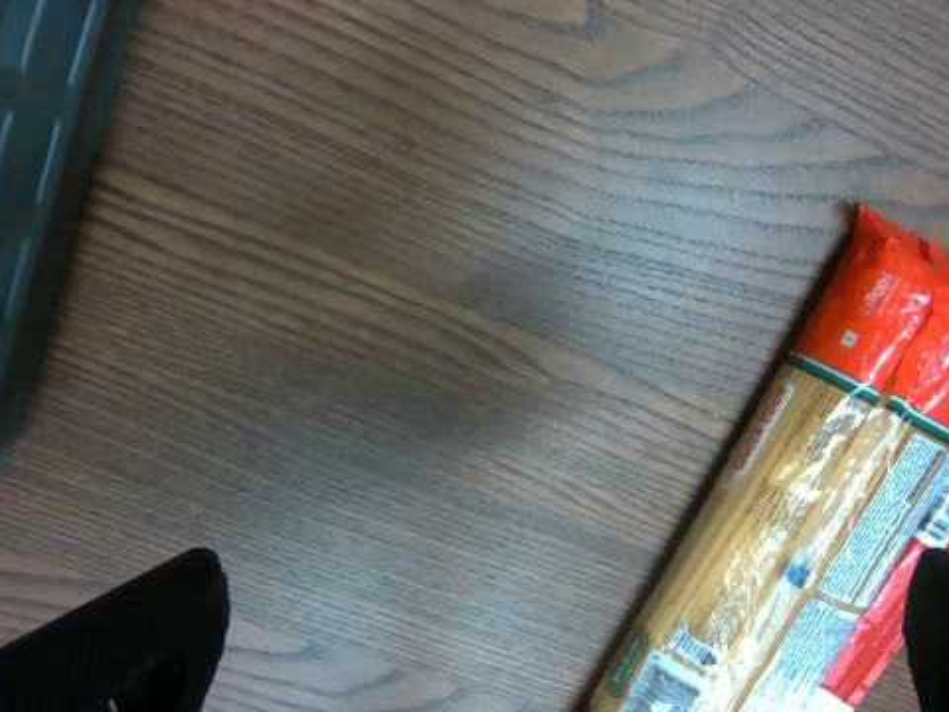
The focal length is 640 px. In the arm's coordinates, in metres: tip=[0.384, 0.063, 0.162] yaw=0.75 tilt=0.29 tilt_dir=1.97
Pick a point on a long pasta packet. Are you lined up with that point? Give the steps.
Long pasta packet: pixel (849, 513)
Spot straight below the gripper: (512, 362)
Offset right in the picture ≈ 0.132 m
Offset up in the picture ≈ -0.056 m
Picture right, in the arm's axes = (cos(yaw), sin(yaw)) = (cos(0.75), sin(0.75)) = (0.732, 0.682)
Picture up, in the arm's axes = (-sin(yaw), cos(yaw)) = (-0.682, 0.732)
Move = offset right × picture right + offset up × picture up = 0.132 × (0.732, 0.682) + (-0.056) × (-0.682, 0.732) = (0.135, 0.049) m
Target = tip + move = (0.384, 0.063) + (0.135, 0.049) = (0.519, 0.112) m
Distance to move = √(0.135² + 0.049²) = 0.144 m
Lined up (within 0.02 m)? 0.144 ≥ 0.02, so no
